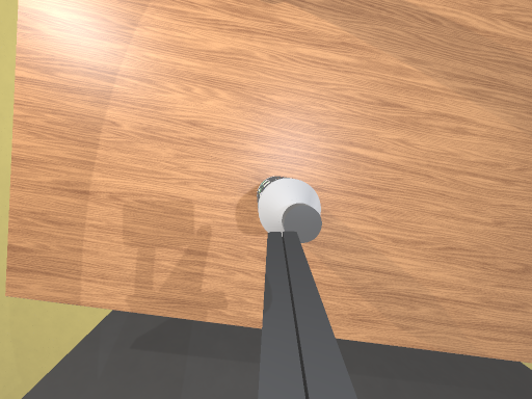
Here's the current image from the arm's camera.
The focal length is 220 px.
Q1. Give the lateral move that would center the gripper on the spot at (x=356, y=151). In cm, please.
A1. right 16.0 cm

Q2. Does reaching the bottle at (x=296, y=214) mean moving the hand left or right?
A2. right

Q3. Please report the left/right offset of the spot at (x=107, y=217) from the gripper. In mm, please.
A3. left 263 mm

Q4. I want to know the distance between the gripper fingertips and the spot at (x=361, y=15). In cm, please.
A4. 43.0 cm

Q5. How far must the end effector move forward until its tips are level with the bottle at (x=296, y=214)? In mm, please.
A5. 69 mm

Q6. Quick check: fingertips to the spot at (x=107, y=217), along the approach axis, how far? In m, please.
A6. 0.226 m

